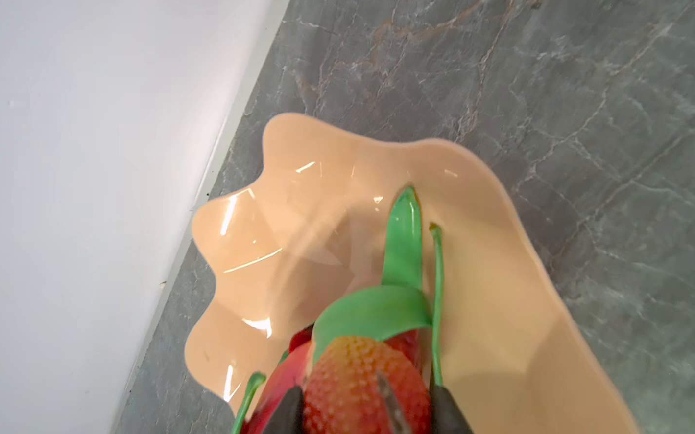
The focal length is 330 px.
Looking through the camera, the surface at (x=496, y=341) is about 15.6 cm away.
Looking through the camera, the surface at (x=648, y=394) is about 13.7 cm away.
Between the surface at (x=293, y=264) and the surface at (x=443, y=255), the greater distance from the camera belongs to the surface at (x=293, y=264).
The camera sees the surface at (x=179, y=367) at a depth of 41.3 cm.
